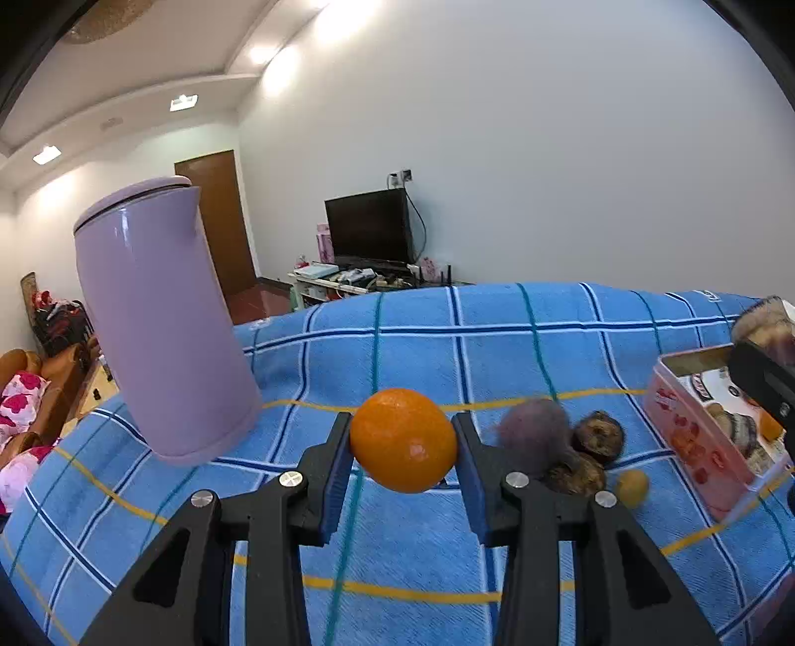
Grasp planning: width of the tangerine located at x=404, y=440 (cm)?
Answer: 3.8 centimetres
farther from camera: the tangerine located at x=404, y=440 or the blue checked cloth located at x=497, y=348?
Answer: The blue checked cloth
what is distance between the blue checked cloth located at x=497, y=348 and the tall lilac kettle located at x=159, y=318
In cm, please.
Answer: 28.7 centimetres
